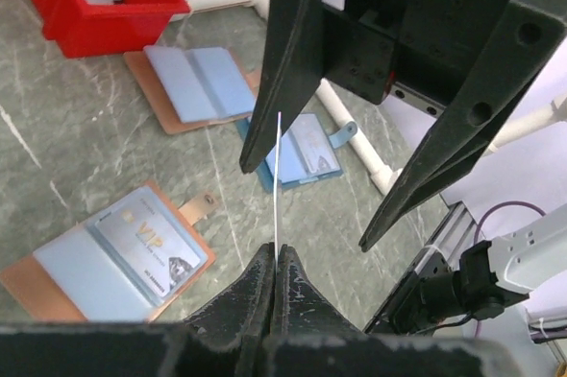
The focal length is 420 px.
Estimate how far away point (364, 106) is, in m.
0.74
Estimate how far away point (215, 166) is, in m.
0.48
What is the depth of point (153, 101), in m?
0.45
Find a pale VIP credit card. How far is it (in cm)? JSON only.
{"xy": [152, 247], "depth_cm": 37.5}
